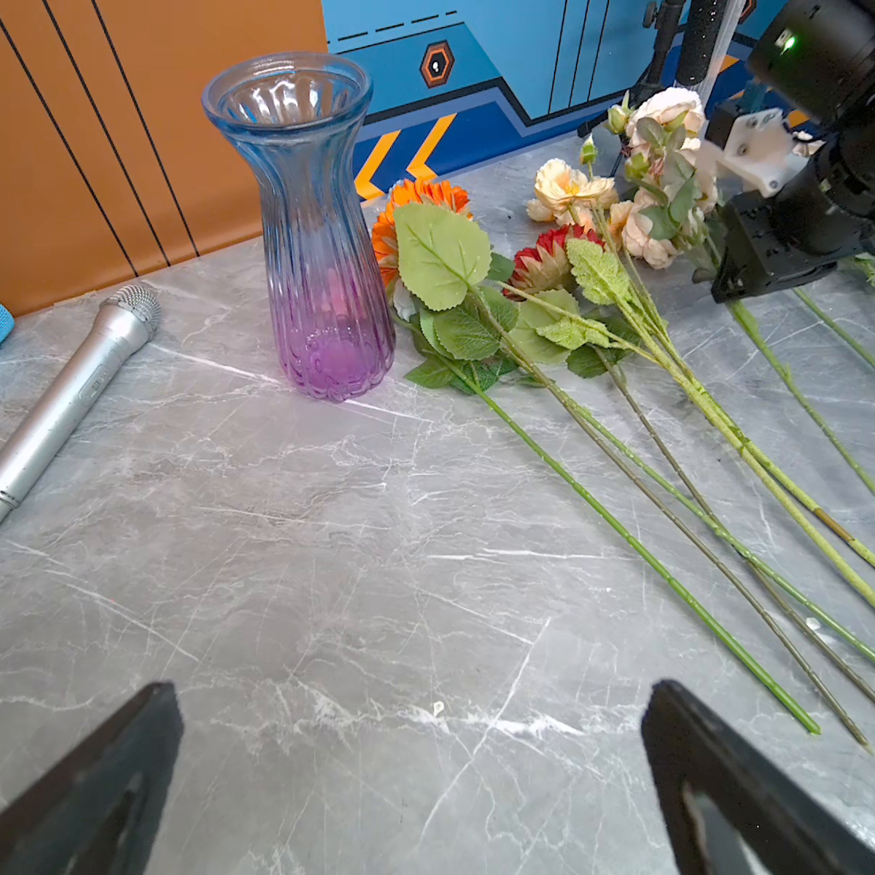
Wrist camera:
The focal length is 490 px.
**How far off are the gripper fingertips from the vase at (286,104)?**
34.3 centimeters

